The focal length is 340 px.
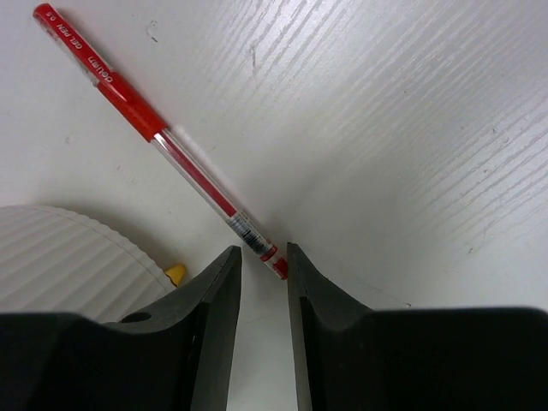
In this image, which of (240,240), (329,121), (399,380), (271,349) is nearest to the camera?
(399,380)

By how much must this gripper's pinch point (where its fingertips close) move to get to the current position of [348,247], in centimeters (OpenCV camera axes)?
(3.8, -0.2, 0.1)

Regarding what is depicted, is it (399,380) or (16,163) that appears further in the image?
(16,163)

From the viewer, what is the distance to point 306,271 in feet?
0.35

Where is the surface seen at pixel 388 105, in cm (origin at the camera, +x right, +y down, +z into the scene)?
(4.2, -3.8, 12.4)

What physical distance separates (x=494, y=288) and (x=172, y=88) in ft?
0.52

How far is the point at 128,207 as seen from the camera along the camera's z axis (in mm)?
165

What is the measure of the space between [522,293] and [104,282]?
0.17 meters

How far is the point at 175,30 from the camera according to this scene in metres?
0.13

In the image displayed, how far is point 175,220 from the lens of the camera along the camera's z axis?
0.16 meters

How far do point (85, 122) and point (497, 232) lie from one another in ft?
0.60

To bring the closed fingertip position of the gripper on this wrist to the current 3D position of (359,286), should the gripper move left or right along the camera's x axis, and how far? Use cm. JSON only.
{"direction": "right", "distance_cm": 4.4}

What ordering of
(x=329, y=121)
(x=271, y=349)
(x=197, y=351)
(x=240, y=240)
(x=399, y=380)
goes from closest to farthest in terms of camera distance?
(x=399, y=380)
(x=197, y=351)
(x=329, y=121)
(x=240, y=240)
(x=271, y=349)

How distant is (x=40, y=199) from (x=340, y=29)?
0.17 meters

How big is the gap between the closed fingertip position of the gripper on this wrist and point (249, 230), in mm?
11

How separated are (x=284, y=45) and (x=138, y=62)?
0.06 metres

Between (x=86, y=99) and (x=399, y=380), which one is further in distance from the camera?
(x=86, y=99)

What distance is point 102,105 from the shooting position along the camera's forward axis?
0.15 m

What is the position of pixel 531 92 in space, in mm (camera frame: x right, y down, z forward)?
(87, -39, 114)

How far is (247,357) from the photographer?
0.19 meters

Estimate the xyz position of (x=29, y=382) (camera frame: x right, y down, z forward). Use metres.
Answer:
(-0.022, 0.016, 0.030)

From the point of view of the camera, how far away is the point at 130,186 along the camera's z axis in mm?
160

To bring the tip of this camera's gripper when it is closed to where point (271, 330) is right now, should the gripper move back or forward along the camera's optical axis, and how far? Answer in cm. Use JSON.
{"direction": "forward", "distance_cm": 2.8}

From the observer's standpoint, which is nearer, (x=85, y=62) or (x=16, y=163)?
(x=85, y=62)

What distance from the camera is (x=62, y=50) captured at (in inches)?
5.40

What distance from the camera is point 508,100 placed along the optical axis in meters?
0.12

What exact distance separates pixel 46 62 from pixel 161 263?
0.341 ft
